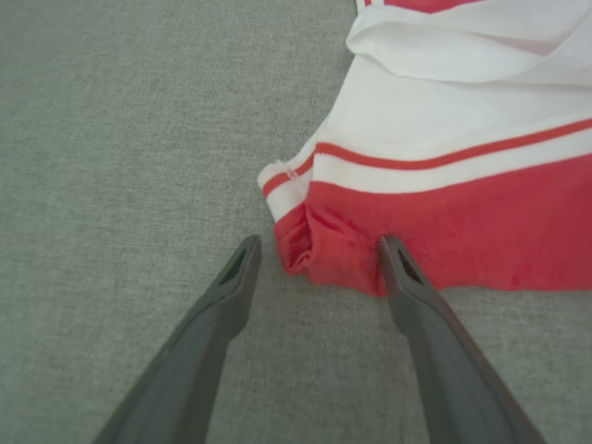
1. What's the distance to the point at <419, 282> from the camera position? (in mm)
79 mm
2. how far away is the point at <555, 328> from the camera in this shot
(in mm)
85 mm
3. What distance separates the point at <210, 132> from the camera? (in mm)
123 mm
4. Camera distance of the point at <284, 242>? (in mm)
99 mm
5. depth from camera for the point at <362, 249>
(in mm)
97 mm
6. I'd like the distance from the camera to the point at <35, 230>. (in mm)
116 mm
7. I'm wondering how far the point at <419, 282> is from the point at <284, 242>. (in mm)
43 mm
